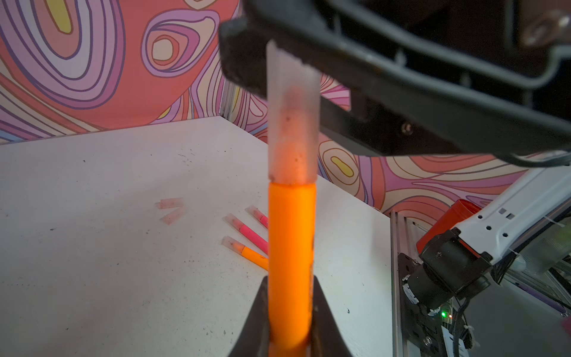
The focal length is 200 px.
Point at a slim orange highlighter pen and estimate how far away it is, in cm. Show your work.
Position in the image: (288, 321)
Opposite edges: (269, 198), (315, 198)
Span in pixels = 315 - 269 = 46 px
Physical span ~ 1.5 cm
Distance = focal length * physical span / span in pixels = 200 * 1.5 / 46 = 6.5 cm
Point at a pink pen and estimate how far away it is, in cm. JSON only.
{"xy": [250, 234], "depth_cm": 36.4}
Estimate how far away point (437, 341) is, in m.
0.33
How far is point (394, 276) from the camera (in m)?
0.43
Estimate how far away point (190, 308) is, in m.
0.25
